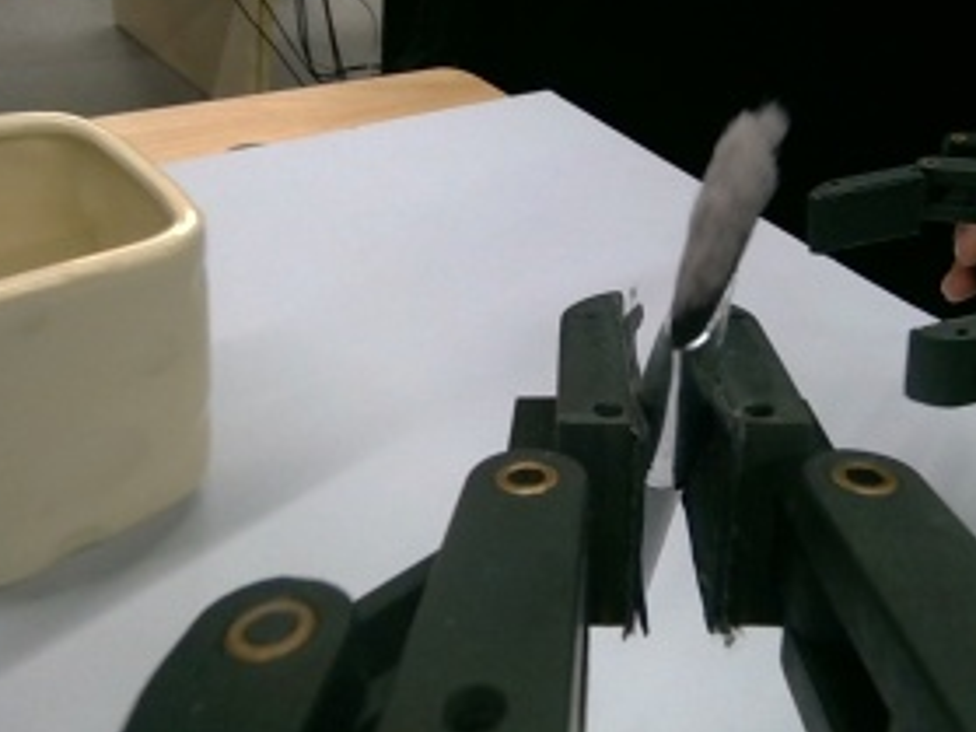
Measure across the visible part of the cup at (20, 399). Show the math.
True size: about 13.2 cm
Edges: (20, 113), (20, 579)
Size in pixels = 579 - 113 = 466 px
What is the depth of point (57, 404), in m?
0.188
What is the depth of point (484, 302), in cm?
38.8
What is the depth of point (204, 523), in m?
0.252
